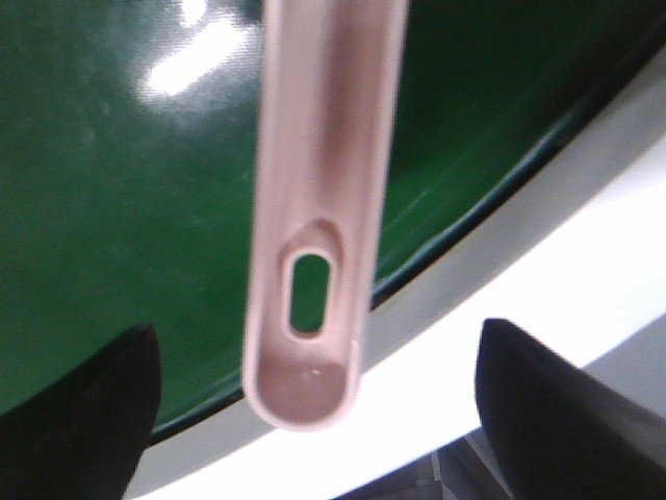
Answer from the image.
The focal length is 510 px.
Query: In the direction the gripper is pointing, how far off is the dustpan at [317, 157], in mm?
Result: 24 millimeters.
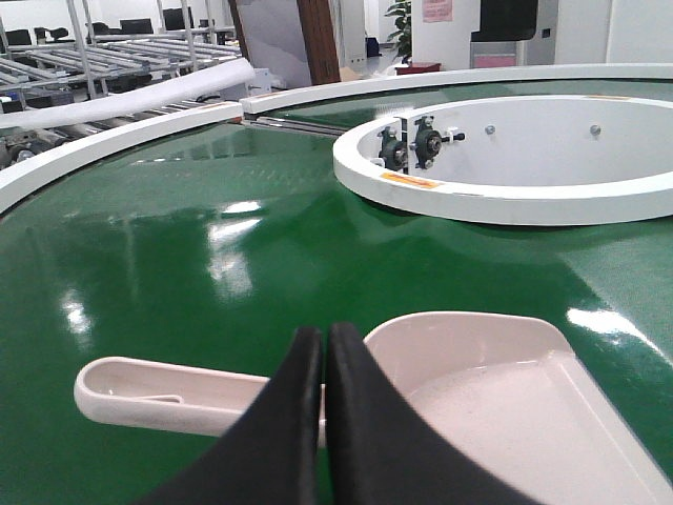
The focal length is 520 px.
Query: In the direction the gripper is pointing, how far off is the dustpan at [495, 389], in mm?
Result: 170 millimeters.
